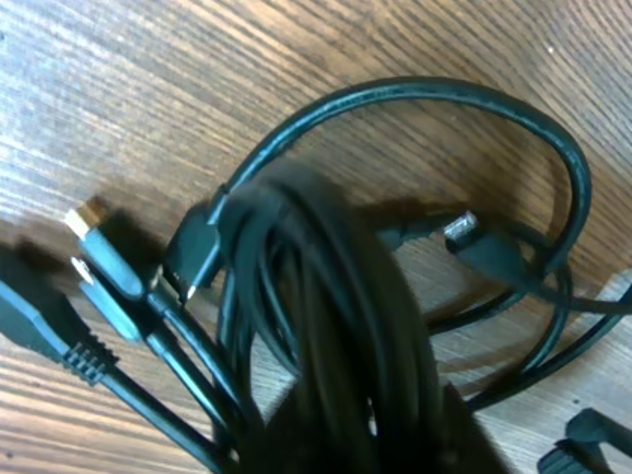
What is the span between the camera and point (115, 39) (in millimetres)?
115

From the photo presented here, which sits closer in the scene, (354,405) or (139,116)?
(354,405)

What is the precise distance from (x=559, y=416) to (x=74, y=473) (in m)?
0.216

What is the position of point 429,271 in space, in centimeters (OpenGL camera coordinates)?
(4.0, -1.2, -16.8)

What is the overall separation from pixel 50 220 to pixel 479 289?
13.8 cm

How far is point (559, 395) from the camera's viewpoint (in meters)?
0.224

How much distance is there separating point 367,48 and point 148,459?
0.567 ft

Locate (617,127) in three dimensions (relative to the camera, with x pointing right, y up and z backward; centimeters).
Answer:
(9.8, 3.6, -14.7)

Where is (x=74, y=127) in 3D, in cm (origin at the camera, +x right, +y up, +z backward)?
(-5.8, 2.7, -12.5)

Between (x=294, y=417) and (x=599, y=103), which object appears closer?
(x=294, y=417)

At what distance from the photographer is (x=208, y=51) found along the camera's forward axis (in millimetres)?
119

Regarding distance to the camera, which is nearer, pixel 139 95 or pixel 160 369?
pixel 139 95

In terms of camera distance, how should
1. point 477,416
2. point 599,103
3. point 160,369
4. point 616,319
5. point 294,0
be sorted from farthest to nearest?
point 477,416, point 616,319, point 160,369, point 599,103, point 294,0

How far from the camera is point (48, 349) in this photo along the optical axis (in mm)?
137

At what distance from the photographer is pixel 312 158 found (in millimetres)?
138

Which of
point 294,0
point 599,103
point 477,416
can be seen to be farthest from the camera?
point 477,416

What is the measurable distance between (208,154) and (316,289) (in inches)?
2.68

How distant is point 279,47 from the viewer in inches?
4.75

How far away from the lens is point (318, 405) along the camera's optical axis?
74 mm

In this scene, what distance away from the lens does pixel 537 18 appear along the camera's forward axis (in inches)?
4.90

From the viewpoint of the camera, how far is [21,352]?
0.527 ft

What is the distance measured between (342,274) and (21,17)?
92 millimetres
